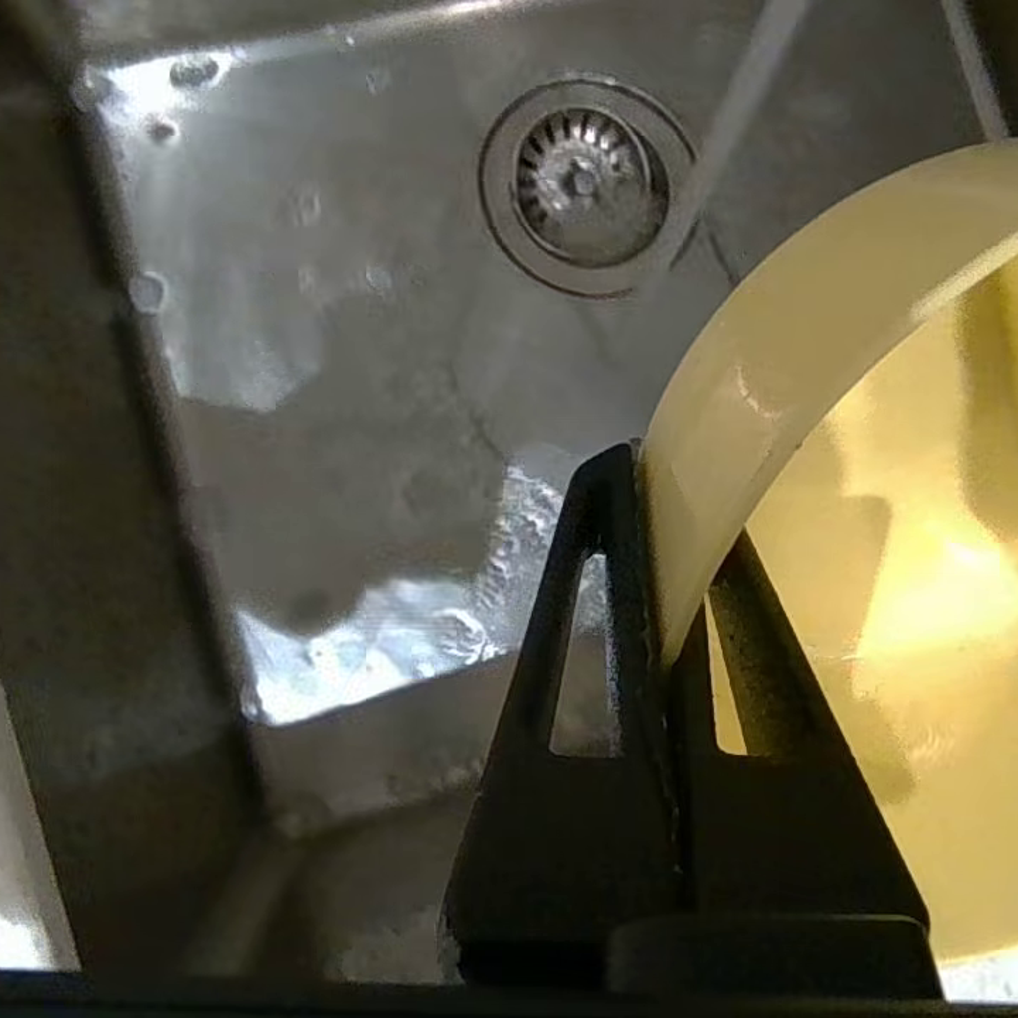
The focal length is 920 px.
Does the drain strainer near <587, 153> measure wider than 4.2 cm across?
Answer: Yes
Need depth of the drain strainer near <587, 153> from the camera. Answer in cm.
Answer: Around 48.6 cm
